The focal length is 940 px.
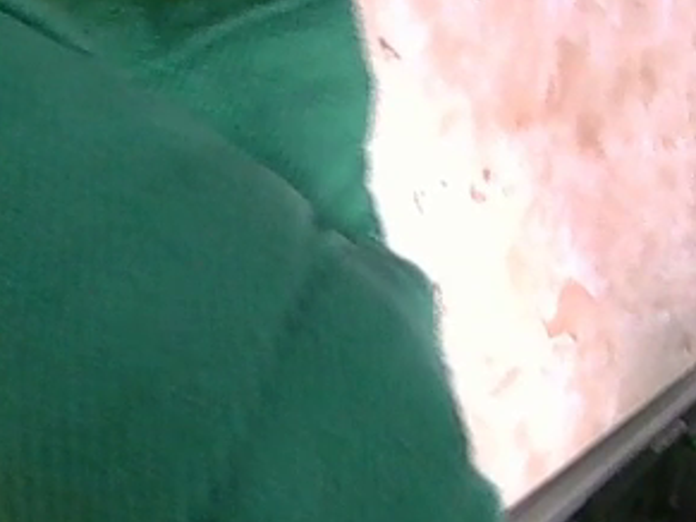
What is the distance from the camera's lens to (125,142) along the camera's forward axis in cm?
9.4

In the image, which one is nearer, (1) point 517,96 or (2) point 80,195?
(2) point 80,195

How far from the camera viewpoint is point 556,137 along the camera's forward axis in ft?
1.317

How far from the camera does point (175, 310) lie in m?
0.085

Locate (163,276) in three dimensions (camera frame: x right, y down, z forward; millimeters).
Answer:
(-17, 1, 86)

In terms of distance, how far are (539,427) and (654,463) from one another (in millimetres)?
119

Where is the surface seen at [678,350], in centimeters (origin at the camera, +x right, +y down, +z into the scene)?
(18.6, 5.0, 54.6)

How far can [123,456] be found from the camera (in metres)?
0.080

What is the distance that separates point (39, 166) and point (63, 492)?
31 mm

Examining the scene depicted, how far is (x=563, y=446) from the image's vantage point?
1.465 ft

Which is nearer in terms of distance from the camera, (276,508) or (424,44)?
(276,508)

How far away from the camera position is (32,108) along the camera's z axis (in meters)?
0.094

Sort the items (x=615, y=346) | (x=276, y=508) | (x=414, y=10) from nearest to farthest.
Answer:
(x=276, y=508)
(x=414, y=10)
(x=615, y=346)

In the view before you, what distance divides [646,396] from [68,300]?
476mm

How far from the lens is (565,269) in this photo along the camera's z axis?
1.397 feet

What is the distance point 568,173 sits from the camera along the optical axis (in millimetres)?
416

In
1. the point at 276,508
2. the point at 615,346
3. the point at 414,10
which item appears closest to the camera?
the point at 276,508

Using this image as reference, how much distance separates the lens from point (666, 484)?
518 millimetres

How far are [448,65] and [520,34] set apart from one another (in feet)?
0.171

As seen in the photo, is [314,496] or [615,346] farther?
[615,346]

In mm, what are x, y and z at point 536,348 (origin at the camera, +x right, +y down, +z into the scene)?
(81, 37, 415)
